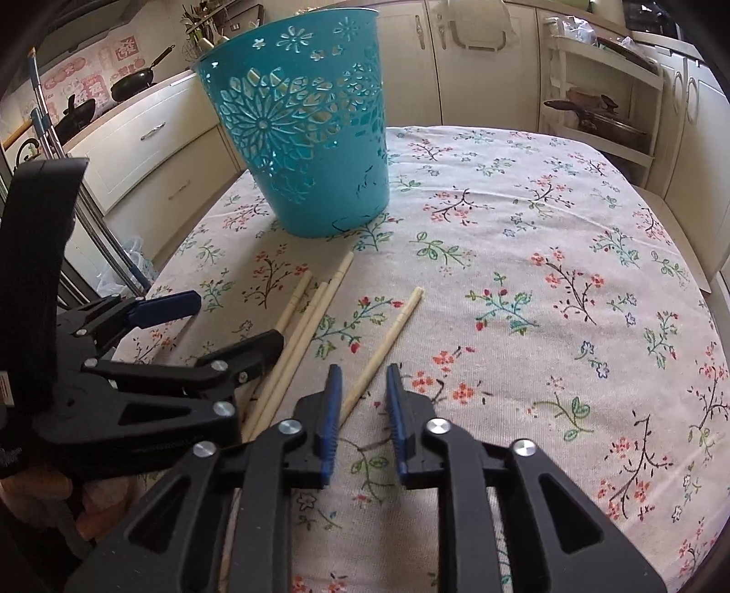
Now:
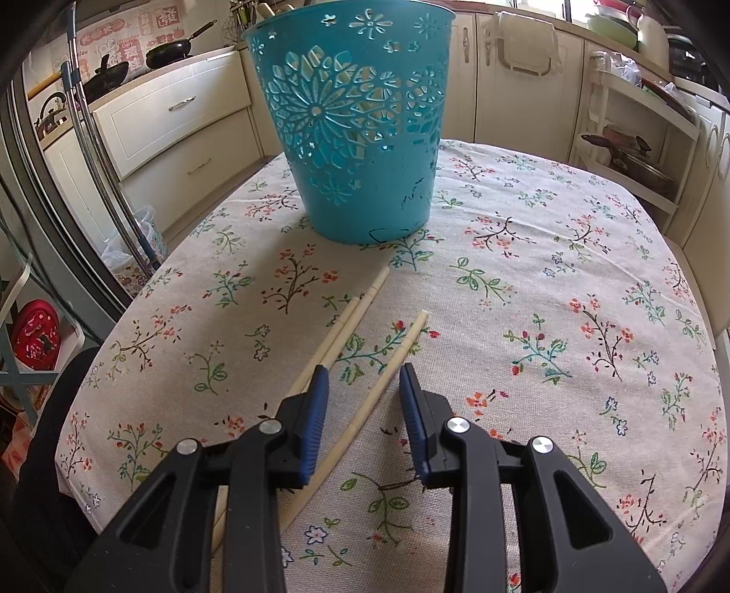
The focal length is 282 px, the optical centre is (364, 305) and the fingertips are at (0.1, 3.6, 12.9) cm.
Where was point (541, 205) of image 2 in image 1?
[499, 172]
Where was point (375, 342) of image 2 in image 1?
[344, 319]
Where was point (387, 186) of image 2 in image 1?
[340, 179]
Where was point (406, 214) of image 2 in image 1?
[363, 201]
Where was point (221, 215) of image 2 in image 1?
[202, 231]
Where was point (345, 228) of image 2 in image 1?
[310, 224]
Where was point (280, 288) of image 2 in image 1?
[258, 286]
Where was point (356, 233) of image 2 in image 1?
[321, 226]
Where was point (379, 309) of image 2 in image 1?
[346, 289]
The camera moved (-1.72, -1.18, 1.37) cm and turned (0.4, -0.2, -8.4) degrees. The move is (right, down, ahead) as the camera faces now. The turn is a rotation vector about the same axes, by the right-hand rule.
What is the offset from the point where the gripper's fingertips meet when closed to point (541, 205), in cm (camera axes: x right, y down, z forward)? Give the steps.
In image 1: (499, 172)
Lens distortion: too large to triangulate
Depth by eye ≈ 21.0 cm
Right of the camera ≈ 16.3 cm
Down from the camera ≈ -9.3 cm
Offset = (right, down, depth) - fingertips = (16.3, -9.3, 21.0) - (0.1, 3.6, 12.9) = (16.2, -12.9, 8.1) cm
Between the fingers? no
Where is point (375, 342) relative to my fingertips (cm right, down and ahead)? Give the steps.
In image 1: (344, 319)
Lens distortion: small
With the camera's turn undone = (344, 319) rotated by (-0.4, 0.2, 8.4) degrees = (343, 318)
Disparity in x = 343 - 375 = -32 px
Pixels from centre = 343 - 364 = -21 px
Depth = (focal length · move right - pixels from centre · move ahead) / disparity = (282 · (-1.72) - (-21) · 1.37) / (-32) = (-485.04 - (-28.77)) / (-32) = -456.27 / (-32) = 14.3 cm
Right of the camera = (x - centre x) · depth / focal length = (375 - 364) · 14.3 / 282 = 0.6 cm
Down from the camera = (y - centre y) · depth / focal length = (342 - 305) · 14.3 / 282 = 1.9 cm
Offset = (right, down, depth) - fingertips = (0.6, 1.9, 14.3) - (0.1, 3.6, 12.9) = (0.5, -1.7, 1.4) cm
Between the fingers? no
